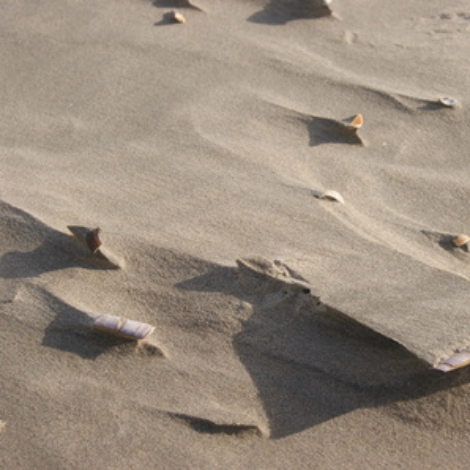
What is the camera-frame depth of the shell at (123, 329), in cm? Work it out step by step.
Edges: (93, 319), (152, 334)
Physical size parallel to the image plane ≈ 4.4 cm
Size in the image = √((152 − 93)² + (334 − 319)²) = 61 px
Focal length ≈ 1350 px
Distance = focal length × physical size ÷ size in the image = 1350 × 4.4 ÷ 61 = 97.4 cm
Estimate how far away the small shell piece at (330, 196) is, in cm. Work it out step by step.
Edges: (317, 195), (344, 201)
Physical size parallel to the image plane ≈ 2.4 cm
Size in the image = √((344 − 317)² + (201 − 195)²) = 28 px
Distance = focal length × physical size ÷ size in the image = 1350 × 2.4 ÷ 28 = 115.7 cm
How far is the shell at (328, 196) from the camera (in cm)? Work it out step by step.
Edges: (317, 195), (344, 201)
Physical size parallel to the image plane ≈ 2.4 cm
Size in the image = √((344 − 317)² + (201 − 195)²) = 28 px
Distance = focal length × physical size ÷ size in the image = 1350 × 2.4 ÷ 28 = 115.7 cm
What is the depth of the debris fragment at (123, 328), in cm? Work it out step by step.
Edges: (93, 320), (152, 334)
Physical size parallel to the image plane ≈ 4.4 cm
Size in the image = √((152 − 93)² + (334 − 320)²) = 61 px
Distance = focal length × physical size ÷ size in the image = 1350 × 4.4 ÷ 61 = 97.4 cm
